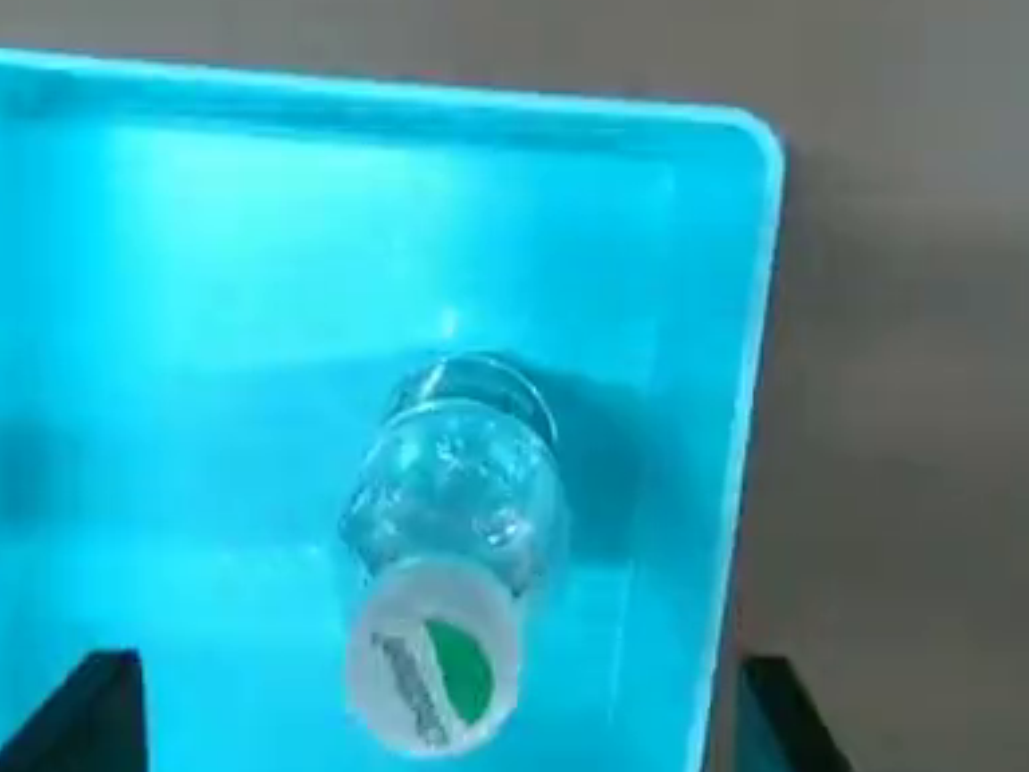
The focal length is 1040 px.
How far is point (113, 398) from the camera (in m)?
0.352
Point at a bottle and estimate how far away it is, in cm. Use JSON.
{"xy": [456, 510], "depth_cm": 23.1}
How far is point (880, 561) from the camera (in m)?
0.354
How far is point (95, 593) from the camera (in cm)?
36.4
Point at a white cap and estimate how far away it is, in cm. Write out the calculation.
Pixel: (432, 644)
Edges: (434, 558), (434, 757)
Apparent span = 757 - 558 = 199 px
Actual span ~ 3.4 cm
Depth = focal length * actual span / apparent span = 1040 * 3.4 / 199 = 17.8 cm
